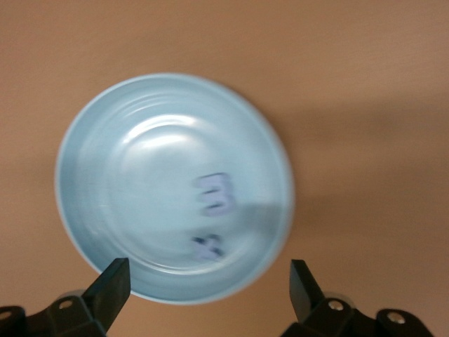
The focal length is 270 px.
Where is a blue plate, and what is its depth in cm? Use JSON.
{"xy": [175, 182], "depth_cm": 24.3}
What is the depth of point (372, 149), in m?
0.23
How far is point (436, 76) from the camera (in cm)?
21.1
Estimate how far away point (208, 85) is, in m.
0.20
